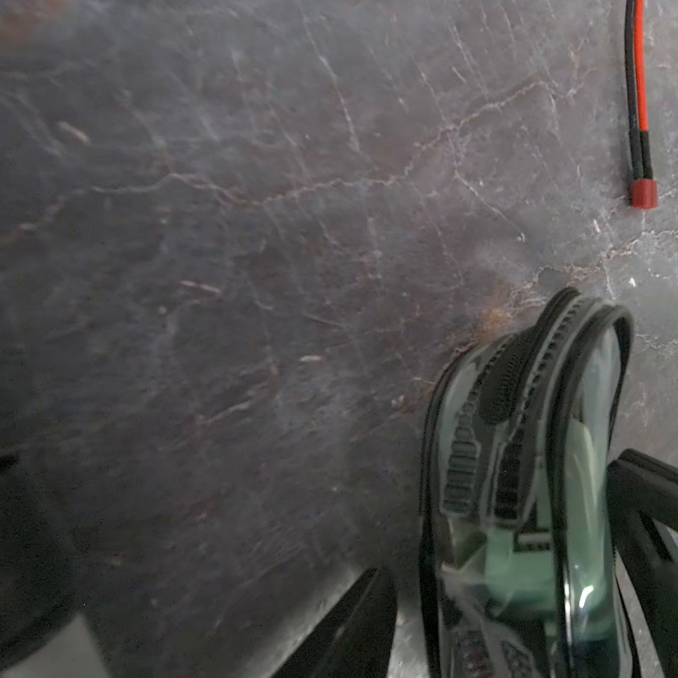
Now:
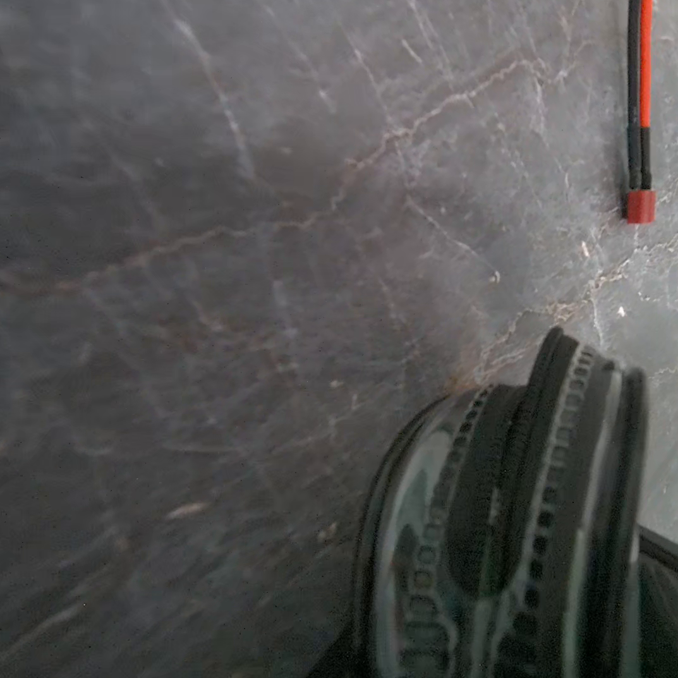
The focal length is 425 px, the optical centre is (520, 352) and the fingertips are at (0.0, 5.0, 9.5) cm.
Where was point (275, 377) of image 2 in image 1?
[367, 281]
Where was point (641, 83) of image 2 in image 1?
[638, 94]
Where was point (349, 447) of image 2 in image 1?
[413, 342]
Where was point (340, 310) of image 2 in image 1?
[409, 244]
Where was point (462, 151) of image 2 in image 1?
[494, 143]
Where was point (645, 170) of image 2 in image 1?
[646, 164]
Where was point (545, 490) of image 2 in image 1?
[539, 364]
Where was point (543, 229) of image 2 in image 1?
[559, 206]
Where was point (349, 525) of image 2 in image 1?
[412, 401]
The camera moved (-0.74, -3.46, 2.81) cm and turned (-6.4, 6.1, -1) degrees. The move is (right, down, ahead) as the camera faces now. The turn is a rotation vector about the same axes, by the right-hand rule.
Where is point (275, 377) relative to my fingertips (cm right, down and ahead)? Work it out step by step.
Same point in image 1: (367, 281)
Lens distortion: small
With the camera's turn undone = (367, 281) rotated by (6.4, -6.1, 1) degrees = (310, 223)
Parallax in y = 223 − 377 = -154 px
Pixels from centre = 223 − 352 = -129 px
Depth = (focal length × move down − pixels from centre × move ahead) / parallax = (425 × (-3.46) − (-129) × 2.81) / (-154) = (-1470.5 − (-362.49)) / (-154) = -1108.01 / (-154) = 7.2 cm
Right of the camera = (x − centre x) × depth / focal length = (275 − 520) × 7.2 / 425 = -4.2 cm
Down from the camera = (y − centre y) × depth / focal length = (377 − 352) × 7.2 / 425 = 0.4 cm
Offset = (right, down, depth) − fingertips = (-4.2, 0.4, 7.2) − (0.0, 5.0, 9.5) = (-4.2, -4.6, -2.3) cm
Between the fingers? no
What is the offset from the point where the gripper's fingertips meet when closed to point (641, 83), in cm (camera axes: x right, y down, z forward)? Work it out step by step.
Same point in image 1: (638, 94)
Lens distortion: small, but non-square pixels can throw off triangulation
Estimated depth ≈ 14.3 cm
Right of the camera ≈ 4.1 cm
Down from the camera ≈ -8.5 cm
Offset = (right, down, depth) − fingertips = (4.1, -8.5, 14.3) − (0.0, 5.0, 9.5) = (4.1, -13.5, 4.8) cm
Between the fingers? no
